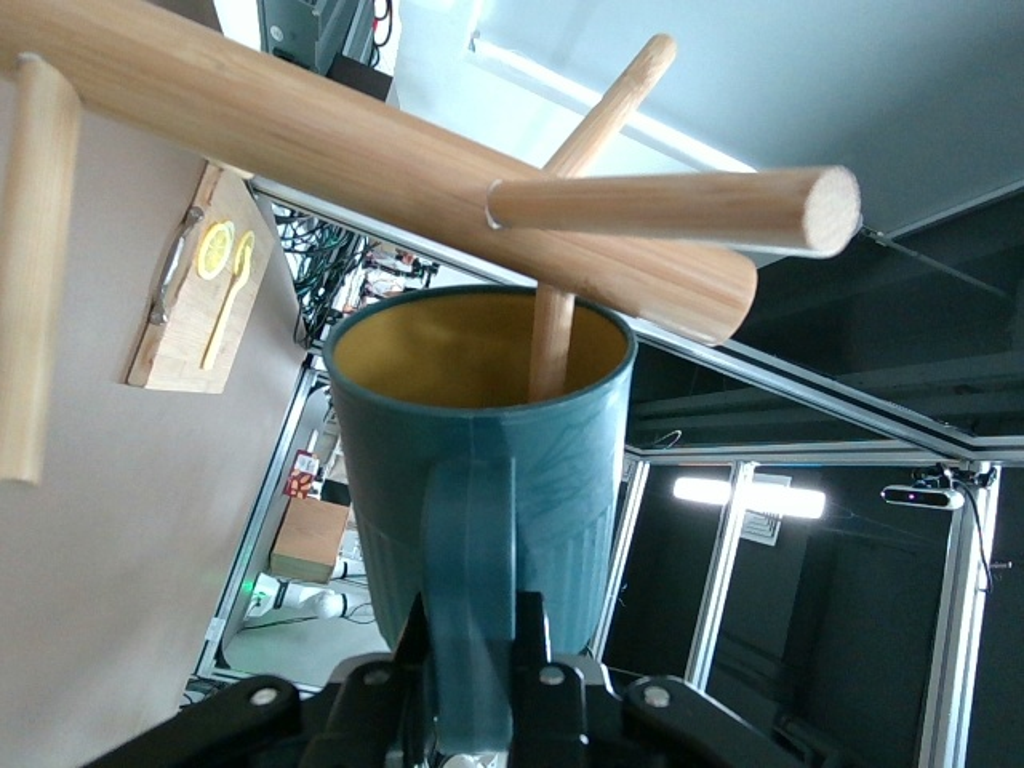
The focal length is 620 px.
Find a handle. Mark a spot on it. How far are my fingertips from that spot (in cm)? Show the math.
Where the fingertips would meet: at (477, 625), depth ≈ 16.4 cm
Handle: at (471, 496), depth ≈ 11.3 cm
Ahead = object depth - fingertip depth = 11.3 - 16.4 = -5.1 cm
Right of the fingertips ≈ 0.2 cm
Down from the fingertips ≈ -4.3 cm
Distance = √(ahead² + right² + down²) = √((-5.1)² + 0.2² + (-4.3)²) = 6.7 cm
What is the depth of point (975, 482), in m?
0.986
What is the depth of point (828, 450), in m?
1.341
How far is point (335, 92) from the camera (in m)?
0.128
